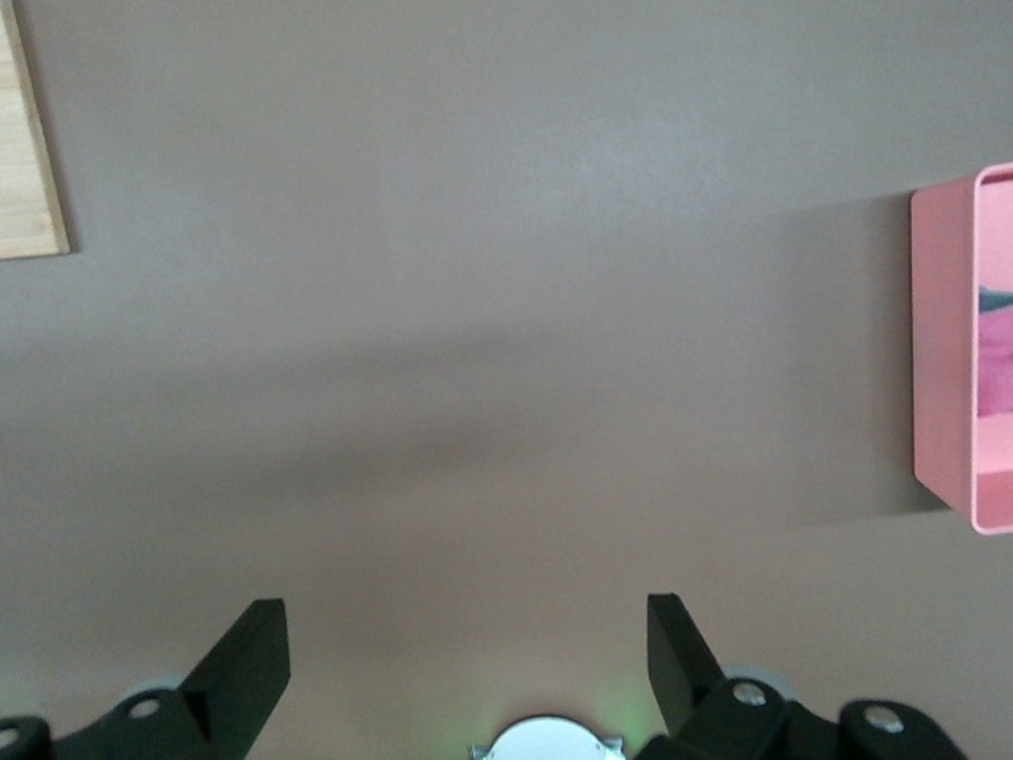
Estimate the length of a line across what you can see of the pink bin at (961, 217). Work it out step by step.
Actual span ~ 30.1 cm
Edge pixels: (962, 179), (962, 513)
Apparent span = 513 - 179 = 334 px
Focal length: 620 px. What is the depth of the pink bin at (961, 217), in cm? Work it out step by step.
Depth = focal length * actual span / apparent span = 620 * 30.1 / 334 = 55.9 cm
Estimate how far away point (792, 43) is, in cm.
55.7
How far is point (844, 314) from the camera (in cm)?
61.1
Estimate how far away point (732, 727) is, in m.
0.096
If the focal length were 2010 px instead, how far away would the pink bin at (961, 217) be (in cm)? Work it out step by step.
Depth = focal length * actual span / apparent span = 2010 * 30.1 / 334 = 181.1 cm
